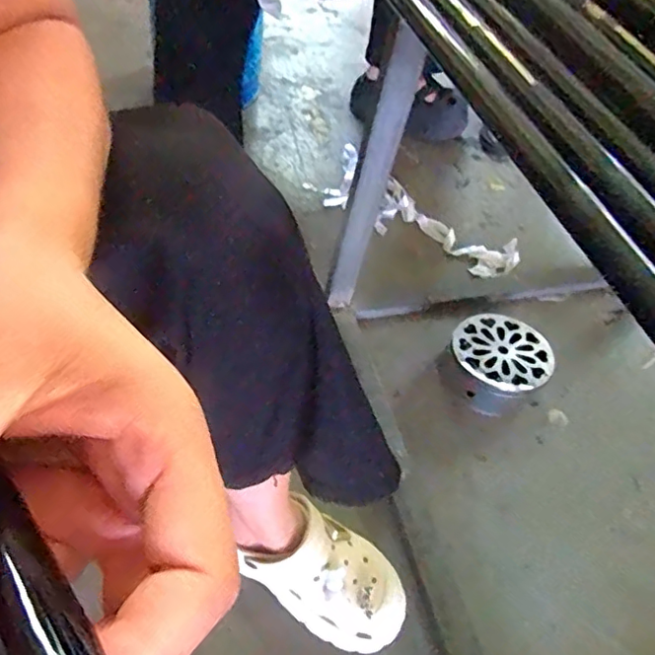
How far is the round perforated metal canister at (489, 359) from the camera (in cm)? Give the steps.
Opposite edges: (457, 325), (531, 394)
True span ≈ 14.5 cm
Apparent span = √((531 − 457)² + (394 − 325)²) = 101 px
Focal length ≈ 560 px
Depth = focal length × true span / apparent span = 560 × 14.5 / 101 = 80.4 cm
